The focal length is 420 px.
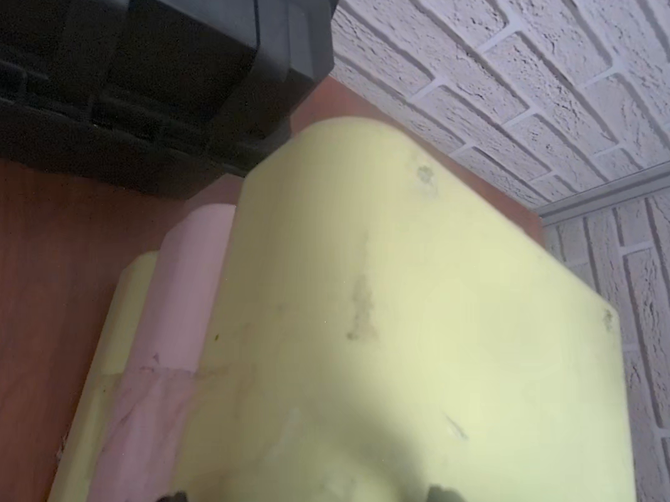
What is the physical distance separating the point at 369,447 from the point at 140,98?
208 millimetres

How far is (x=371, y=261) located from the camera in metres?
0.105

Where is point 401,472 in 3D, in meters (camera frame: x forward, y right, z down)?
(0.096, 0.015, 0.048)

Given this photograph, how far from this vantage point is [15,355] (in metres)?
0.235

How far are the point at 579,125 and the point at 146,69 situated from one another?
1.947 ft

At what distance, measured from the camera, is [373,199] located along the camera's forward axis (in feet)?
0.362

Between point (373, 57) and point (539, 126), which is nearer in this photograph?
point (373, 57)

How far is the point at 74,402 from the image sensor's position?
0.812ft

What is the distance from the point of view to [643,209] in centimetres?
71.3

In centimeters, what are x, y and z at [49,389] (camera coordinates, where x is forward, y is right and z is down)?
(24.1, -17.2, 7.8)

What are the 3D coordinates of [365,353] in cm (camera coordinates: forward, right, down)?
(9.7, 0.7, 2.2)

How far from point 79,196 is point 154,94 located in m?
0.105

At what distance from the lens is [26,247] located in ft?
0.824

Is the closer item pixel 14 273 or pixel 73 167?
pixel 14 273

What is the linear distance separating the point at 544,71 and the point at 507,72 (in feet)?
0.135

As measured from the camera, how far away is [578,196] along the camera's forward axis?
77.9cm

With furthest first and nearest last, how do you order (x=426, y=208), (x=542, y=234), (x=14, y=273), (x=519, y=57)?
(x=542, y=234)
(x=519, y=57)
(x=14, y=273)
(x=426, y=208)

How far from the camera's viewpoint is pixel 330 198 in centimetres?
10.8

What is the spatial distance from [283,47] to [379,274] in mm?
151

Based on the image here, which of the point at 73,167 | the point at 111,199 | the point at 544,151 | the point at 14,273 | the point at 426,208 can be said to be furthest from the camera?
the point at 544,151

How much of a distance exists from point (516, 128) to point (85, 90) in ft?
1.868

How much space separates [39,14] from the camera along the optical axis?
17.1 cm

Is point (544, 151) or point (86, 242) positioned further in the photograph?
point (544, 151)
